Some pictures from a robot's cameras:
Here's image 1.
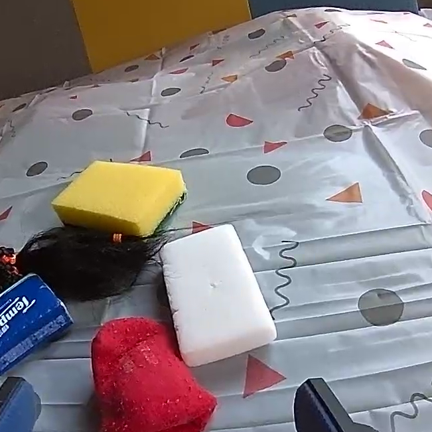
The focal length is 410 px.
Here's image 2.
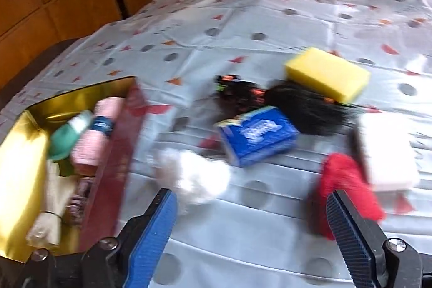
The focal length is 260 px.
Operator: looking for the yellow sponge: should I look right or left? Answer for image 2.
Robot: right
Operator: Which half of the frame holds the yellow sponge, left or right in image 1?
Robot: left
